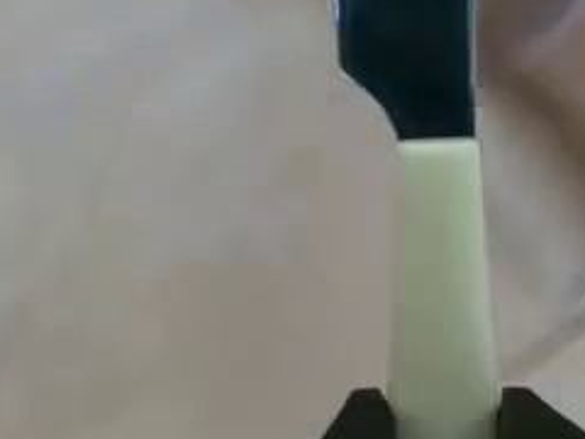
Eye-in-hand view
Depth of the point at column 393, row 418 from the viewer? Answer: Roughly 9.4 cm.
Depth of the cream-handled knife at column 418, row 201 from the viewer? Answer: Roughly 10.0 cm.
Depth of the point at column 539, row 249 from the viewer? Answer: Roughly 19.9 cm.
